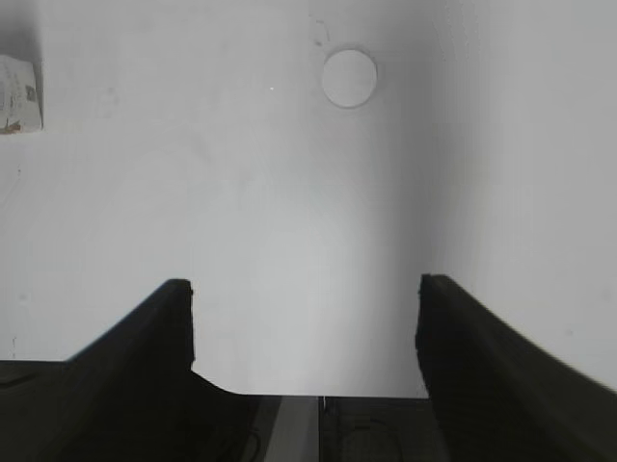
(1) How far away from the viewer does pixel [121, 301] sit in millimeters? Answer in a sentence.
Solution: It's about 385 millimetres away.
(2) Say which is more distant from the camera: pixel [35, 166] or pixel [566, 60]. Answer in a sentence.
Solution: I think pixel [35, 166].
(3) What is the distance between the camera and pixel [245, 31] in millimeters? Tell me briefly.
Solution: Somewhere near 355 millimetres.
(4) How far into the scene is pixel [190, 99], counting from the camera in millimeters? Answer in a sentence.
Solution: Pixel [190, 99] sits about 365 millimetres away.
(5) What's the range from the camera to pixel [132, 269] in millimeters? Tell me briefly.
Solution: About 382 millimetres from the camera.
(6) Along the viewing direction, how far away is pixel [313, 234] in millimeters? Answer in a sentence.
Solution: It's 360 millimetres away.
